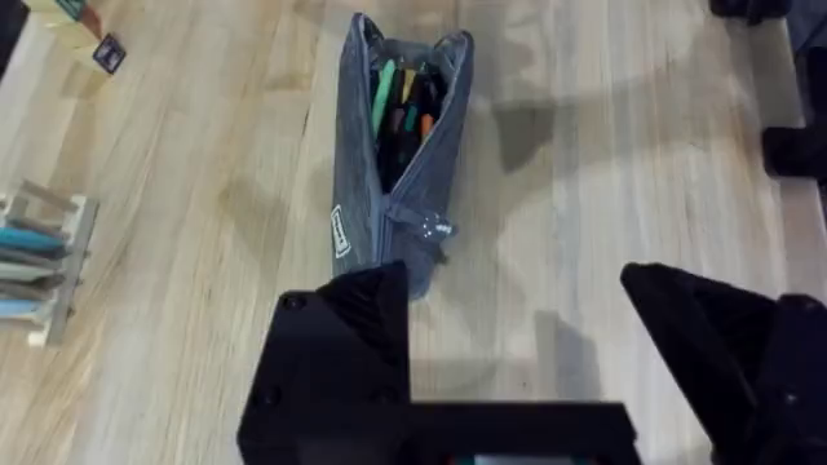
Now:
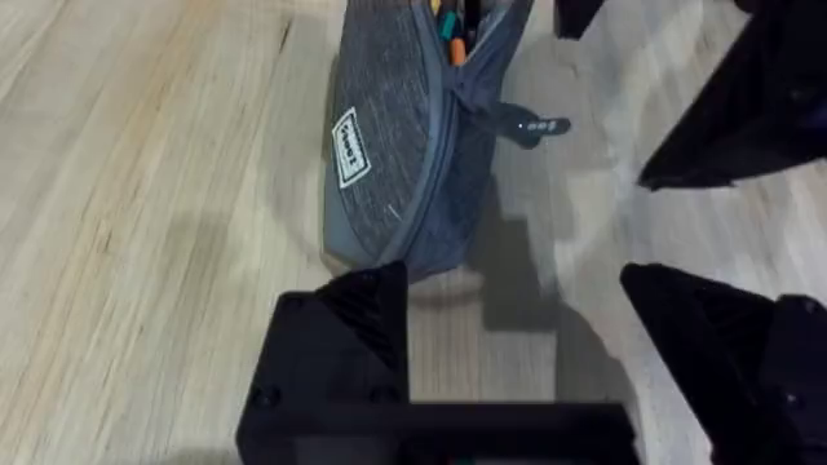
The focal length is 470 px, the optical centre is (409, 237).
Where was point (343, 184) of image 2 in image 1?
[337, 255]
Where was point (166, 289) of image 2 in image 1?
[244, 321]
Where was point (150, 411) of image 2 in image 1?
[243, 394]
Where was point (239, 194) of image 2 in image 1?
[281, 254]
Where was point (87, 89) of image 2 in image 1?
[184, 187]
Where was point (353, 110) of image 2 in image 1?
[339, 206]
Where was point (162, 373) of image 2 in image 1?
[247, 372]
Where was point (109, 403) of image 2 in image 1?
[222, 389]
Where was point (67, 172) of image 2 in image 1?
[181, 249]
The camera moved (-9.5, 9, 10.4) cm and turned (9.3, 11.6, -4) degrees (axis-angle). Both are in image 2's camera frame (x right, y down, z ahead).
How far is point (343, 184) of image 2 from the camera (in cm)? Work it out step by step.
In image 1: (337, 255)
Lens distortion: small
With the camera's turn undone = (337, 255) rotated by (-9.3, -11.6, 4) degrees = (228, 327)
Disparity in y = 327 − 184 = 143 px
Pixels from centre = 327 − 237 = 90 px
Depth = (focal length × move down − pixels from centre × move ahead) ÷ disparity = (470 × 9 − 90 × 10.4) ÷ 143 = (4230 − 936) ÷ 143 = 3294 ÷ 143 = 23.0 cm
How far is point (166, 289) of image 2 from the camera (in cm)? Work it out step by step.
In image 1: (244, 321)
Lens distortion: small
With the camera's turn undone = (244, 321) rotated by (-9.3, -11.6, 4) degrees = (107, 399)
Disparity in y = 399 − 289 = 110 px
Pixels from centre = 399 − 237 = 162 px
Depth = (focal length × move down − pixels from centre × move ahead) ÷ disparity = (470 × 9 − 162 × 10.4) ÷ 110 = (4230 − 1684.8) ÷ 110 = 2545.2 ÷ 110 = 23.1 cm
